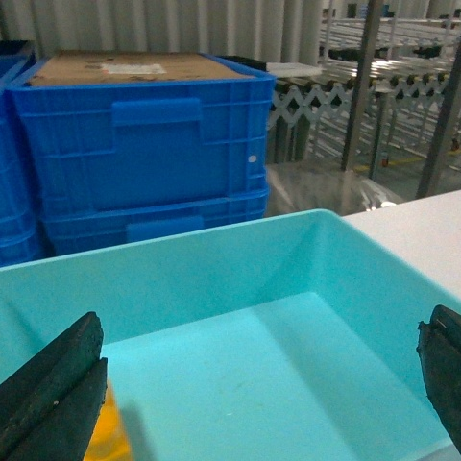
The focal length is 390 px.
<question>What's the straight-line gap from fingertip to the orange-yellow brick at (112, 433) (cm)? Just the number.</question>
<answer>17.5</answer>
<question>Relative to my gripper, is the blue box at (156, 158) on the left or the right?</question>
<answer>left</answer>
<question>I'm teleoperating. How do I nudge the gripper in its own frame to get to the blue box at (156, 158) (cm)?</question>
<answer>10.2 to the left, 9.4 down, 40.7 forward</answer>
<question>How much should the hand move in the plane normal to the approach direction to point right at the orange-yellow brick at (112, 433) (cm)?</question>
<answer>7.8 to the left, 14.4 down</answer>
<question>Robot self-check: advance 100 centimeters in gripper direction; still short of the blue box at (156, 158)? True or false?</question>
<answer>False.</answer>
